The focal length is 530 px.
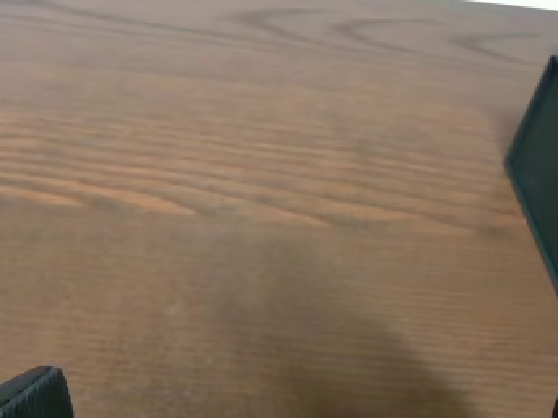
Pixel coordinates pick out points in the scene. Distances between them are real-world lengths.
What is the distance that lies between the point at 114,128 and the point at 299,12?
0.24 m

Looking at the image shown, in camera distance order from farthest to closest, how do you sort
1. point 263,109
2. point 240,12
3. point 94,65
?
point 240,12 > point 94,65 > point 263,109

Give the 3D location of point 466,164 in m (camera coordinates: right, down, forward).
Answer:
(0.126, -0.030, 0.347)

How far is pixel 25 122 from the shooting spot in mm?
348

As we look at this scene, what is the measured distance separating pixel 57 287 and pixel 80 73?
19.8 cm

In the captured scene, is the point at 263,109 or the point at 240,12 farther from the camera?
the point at 240,12

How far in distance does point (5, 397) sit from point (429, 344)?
203mm

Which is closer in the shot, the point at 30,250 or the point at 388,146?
the point at 30,250

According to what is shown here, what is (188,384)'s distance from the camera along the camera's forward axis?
0.23m

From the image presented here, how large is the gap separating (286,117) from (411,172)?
0.10 metres

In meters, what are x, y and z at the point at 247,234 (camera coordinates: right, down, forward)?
(-0.017, 0.014, 0.289)

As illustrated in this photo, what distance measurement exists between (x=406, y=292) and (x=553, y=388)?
0.08 metres

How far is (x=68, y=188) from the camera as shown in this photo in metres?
0.31

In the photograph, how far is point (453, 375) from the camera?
0.23 metres

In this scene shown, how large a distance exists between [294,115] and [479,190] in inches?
5.35

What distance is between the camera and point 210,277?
10.51 inches

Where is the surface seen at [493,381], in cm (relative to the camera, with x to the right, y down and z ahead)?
(9.8, 7.9, 23.3)

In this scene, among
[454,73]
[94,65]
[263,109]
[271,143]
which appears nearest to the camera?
[271,143]

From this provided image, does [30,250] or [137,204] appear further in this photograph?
[137,204]

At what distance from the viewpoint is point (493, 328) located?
0.25 meters

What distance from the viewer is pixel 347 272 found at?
0.28 meters

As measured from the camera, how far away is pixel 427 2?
0.54 meters

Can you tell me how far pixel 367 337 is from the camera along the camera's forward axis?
0.810 ft
